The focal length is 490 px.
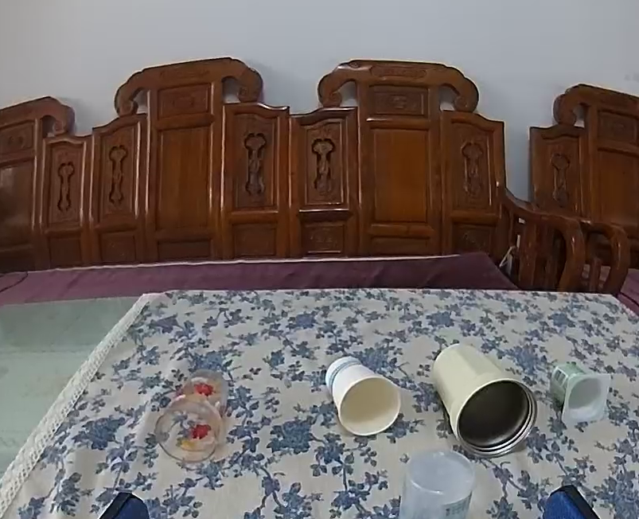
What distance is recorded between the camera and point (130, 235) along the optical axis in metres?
1.615

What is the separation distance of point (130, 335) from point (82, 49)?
1.384 metres

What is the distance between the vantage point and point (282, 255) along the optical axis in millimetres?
1599

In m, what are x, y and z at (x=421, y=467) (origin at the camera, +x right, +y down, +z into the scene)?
(0.078, 0.157, 0.342)

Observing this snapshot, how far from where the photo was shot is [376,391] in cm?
51.1

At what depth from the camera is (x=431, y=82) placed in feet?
5.054

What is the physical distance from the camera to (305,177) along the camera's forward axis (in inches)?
62.78

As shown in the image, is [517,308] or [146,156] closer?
[517,308]

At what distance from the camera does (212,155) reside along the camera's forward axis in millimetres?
1602

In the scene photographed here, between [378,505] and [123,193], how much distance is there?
1.497m

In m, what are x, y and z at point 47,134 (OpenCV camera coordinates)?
(-1.026, -0.521, 1.625)

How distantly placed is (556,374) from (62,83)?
73.36 inches

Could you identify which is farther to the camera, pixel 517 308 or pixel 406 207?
pixel 406 207

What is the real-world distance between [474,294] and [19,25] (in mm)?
1957

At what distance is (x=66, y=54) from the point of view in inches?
62.52

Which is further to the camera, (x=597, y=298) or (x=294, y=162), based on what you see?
(x=294, y=162)

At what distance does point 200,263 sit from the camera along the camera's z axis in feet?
5.045
